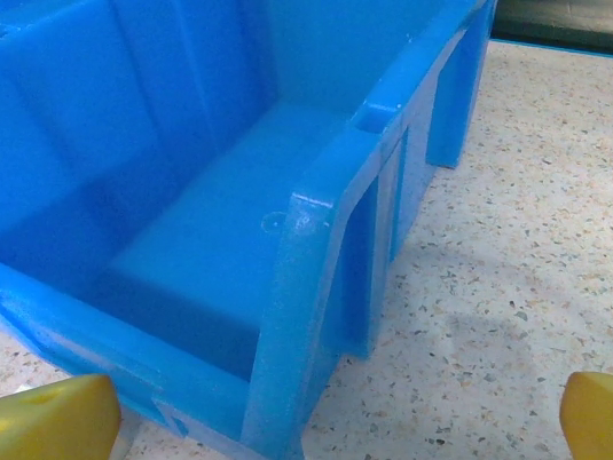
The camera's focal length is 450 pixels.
[INFO] the surface at column 75, row 255 depth: 210 mm
[INFO] the surface at column 425, row 1 camera distance: 236 mm
[INFO] the surface at column 528, row 60 distance to camera: 354 mm
[INFO] distance from camera to the surface at column 510, row 111: 303 mm
[INFO] the surface at column 425, row 1 to the surface at column 580, row 81 dist: 168 mm
[INFO] deeper object, the surface at column 580, row 81 vs the surface at column 211, row 53: The surface at column 580, row 81
[INFO] the surface at column 291, row 142 camera depth: 289 mm
[INFO] estimated 3D distance, the surface at column 211, row 53 to the surface at column 510, row 111: 202 mm
